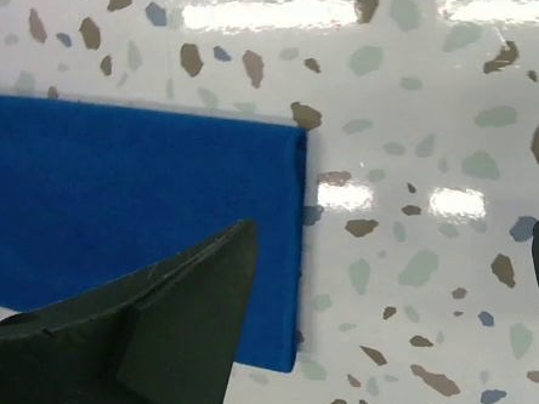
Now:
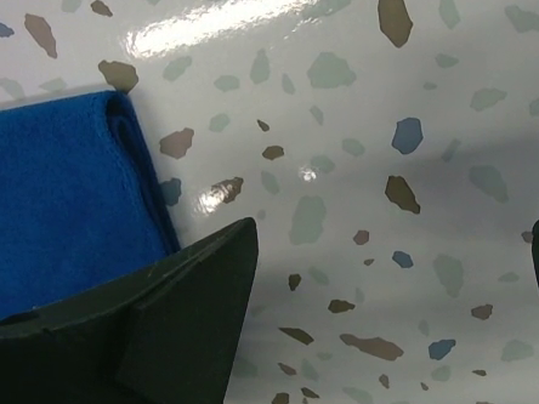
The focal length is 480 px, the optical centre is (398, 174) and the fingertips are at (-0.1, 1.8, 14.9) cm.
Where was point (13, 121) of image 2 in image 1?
[213, 131]
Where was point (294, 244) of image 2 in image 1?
[400, 284]
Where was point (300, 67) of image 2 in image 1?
[458, 155]
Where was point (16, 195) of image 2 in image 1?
[184, 184]
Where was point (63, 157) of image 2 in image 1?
[244, 168]
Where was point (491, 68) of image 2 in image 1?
out of view
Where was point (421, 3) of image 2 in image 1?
out of view
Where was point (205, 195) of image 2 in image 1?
[340, 226]
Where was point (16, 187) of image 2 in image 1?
[188, 177]
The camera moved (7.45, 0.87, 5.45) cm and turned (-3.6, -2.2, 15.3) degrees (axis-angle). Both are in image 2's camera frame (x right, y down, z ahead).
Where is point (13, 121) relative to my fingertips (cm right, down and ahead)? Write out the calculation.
Match in image 1: (213, 131)
Lens distortion: small
Corrected for the turn = (213, 131) rotated by (3.6, 2.2, -15.3) degrees = (224, 149)
Shift in x = 224 - 13 = 211 px
Pixels from centre = 224 - 398 = -174 px
Depth = (focal length * move right - pixels from centre * move ahead) / shift = (480 * 7.45 - (-174) * 5.45) / 211 = (3576 - (-948.3)) / 211 = 4524.3 / 211 = 21.4 cm
Right of the camera ~ -17.4 cm
Down from the camera ~ -2.4 cm
From the fingertips = (right, down, depth) - fingertips = (-17.4, -2.4, 21.4) - (-0.1, 1.8, 14.9) = (-17.3, -4.2, 6.5) cm
Between the fingers? no
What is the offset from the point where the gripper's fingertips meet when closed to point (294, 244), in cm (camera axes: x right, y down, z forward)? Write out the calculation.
Match in image 1: (400, 284)
Lens distortion: small
Corrected for the turn = (400, 284) rotated by (3.6, 2.2, -15.3) degrees = (443, 246)
Shift in x = 443 - 294 = 149 px
Pixels from centre = 443 - 398 = 45 px
Depth = (focal length * move right - pixels from centre * move ahead) / shift = (480 * 7.45 - 45 * 5.45) / 149 = (3576 - 245.25) / 149 = 3330.75 / 149 = 22.4 cm
Right of the camera = (x - centre x) * depth / focal length = (294 - 398) * 22.4 / 480 = -4.9 cm
Down from the camera = (y - centre y) * depth / focal length = (244 - 174) * 22.4 / 480 = 3.3 cm
From the fingertips = (right, down, depth) - fingertips = (-4.9, 3.3, 22.4) - (-0.1, 1.8, 14.9) = (-4.8, 1.5, 7.5) cm
Between the fingers? no
